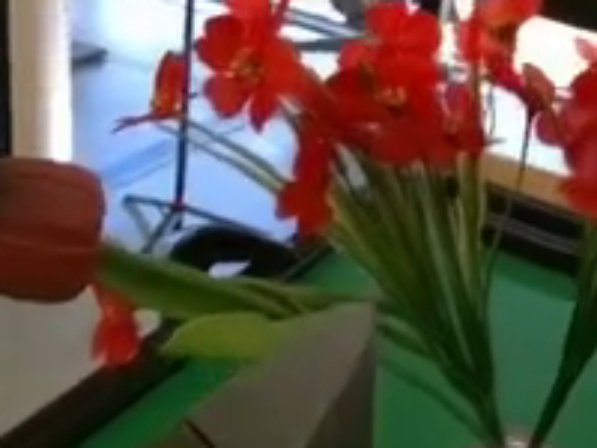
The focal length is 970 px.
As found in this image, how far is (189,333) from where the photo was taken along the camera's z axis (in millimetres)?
272

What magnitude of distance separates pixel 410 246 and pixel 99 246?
0.396 feet

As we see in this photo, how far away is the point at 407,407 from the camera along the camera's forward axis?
55.2cm

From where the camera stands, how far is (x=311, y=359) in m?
0.088

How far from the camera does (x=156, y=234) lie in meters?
2.335

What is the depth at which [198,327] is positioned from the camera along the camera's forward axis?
0.896ft

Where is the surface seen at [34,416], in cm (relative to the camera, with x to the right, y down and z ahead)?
(-12.8, 9.4, 50.1)

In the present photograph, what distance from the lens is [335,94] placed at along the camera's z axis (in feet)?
1.022

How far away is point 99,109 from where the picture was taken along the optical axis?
2.951 m

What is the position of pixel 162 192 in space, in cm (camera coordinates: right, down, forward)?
(-33.4, -8.3, 251.9)

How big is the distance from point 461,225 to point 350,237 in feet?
0.128

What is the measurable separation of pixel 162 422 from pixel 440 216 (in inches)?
9.92

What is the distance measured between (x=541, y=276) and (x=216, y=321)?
0.463 meters

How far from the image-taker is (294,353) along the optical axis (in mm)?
89

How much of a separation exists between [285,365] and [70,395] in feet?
1.476

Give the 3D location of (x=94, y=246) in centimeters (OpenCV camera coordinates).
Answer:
(-5.1, 0.5, 25.6)

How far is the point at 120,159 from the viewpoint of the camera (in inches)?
104.45
